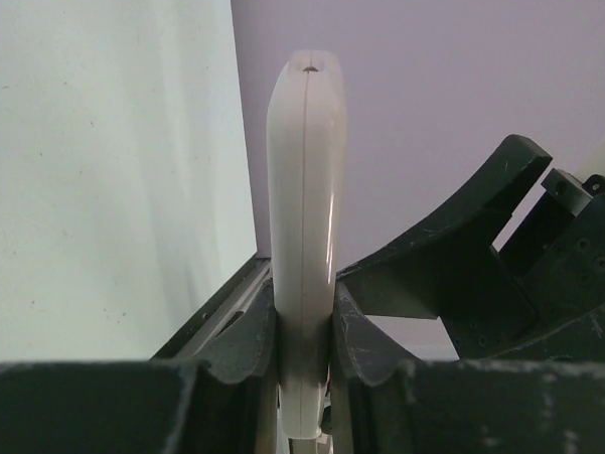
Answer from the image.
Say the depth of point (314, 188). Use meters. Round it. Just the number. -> 0.09
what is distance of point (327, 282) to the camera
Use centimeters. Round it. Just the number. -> 11
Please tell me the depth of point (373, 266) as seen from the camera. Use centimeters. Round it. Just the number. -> 19
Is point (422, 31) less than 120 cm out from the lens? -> Yes
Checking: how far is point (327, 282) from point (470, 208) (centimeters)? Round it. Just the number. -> 10
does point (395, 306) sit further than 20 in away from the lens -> No
